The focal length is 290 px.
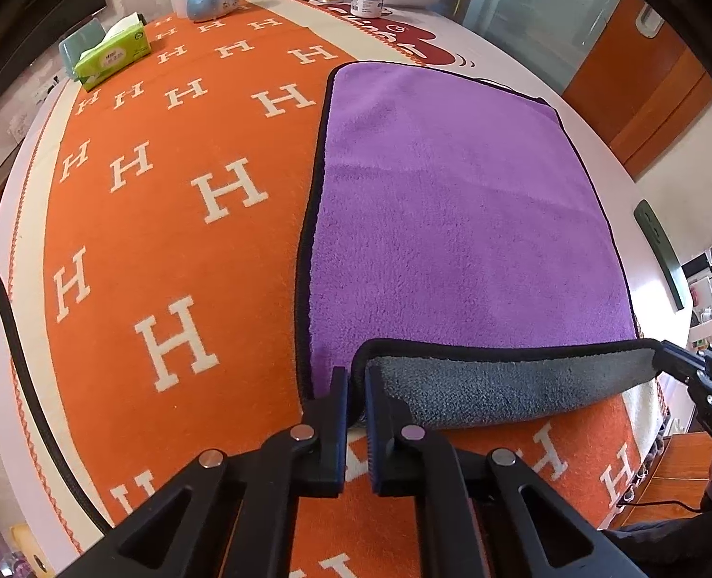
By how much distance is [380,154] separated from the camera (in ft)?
0.633

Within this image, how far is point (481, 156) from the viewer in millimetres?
208

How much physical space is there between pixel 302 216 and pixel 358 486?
0.160 m

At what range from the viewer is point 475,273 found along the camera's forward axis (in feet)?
0.559

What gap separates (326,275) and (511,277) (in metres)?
0.119

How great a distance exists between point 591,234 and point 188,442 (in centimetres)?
34.7

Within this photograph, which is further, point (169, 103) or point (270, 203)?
point (169, 103)

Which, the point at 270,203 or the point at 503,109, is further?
the point at 503,109

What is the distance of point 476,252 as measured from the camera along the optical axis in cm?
17.6

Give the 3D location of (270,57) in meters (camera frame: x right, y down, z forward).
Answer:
(-0.096, -0.271, 0.249)

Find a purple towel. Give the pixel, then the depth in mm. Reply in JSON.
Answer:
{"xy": [447, 208], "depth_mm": 184}

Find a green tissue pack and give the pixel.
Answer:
(110, 52)

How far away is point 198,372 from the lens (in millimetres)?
139

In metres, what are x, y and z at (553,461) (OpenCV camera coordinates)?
(0.135, 0.114, 0.138)

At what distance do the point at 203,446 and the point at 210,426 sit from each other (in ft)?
0.043

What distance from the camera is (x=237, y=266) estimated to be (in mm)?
162

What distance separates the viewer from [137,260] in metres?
0.156

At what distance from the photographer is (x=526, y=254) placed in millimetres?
181

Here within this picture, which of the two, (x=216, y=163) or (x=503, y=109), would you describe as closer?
(x=216, y=163)
